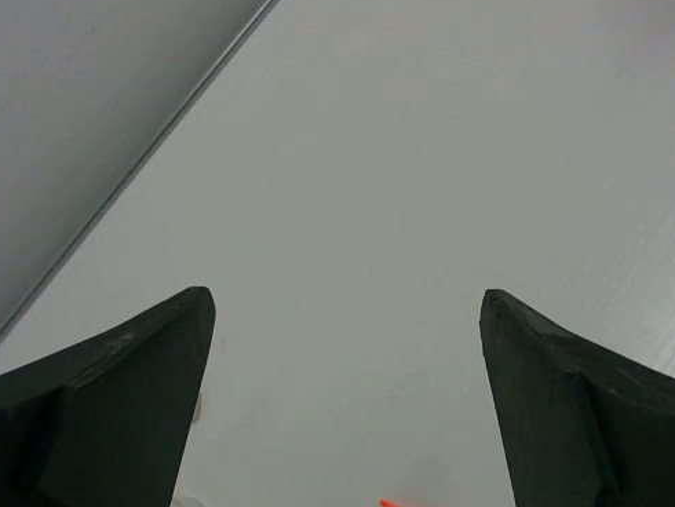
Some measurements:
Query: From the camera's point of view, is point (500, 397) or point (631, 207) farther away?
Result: Point (631, 207).
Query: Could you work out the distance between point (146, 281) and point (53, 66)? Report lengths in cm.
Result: About 23.3 cm.
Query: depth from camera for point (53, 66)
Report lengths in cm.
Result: About 52.1 cm.
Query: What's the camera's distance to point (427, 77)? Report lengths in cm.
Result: About 40.3 cm.
